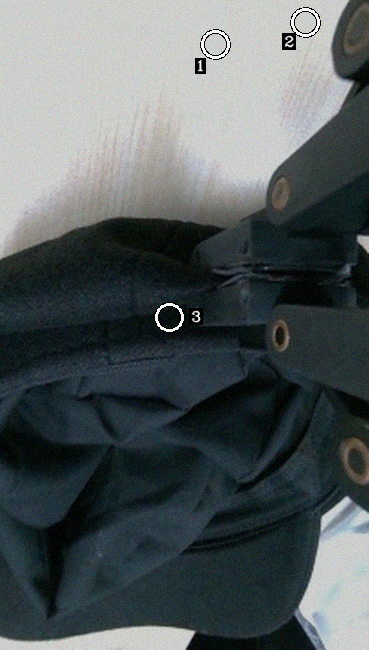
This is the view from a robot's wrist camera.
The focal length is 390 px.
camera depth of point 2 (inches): 6
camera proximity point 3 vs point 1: point 3
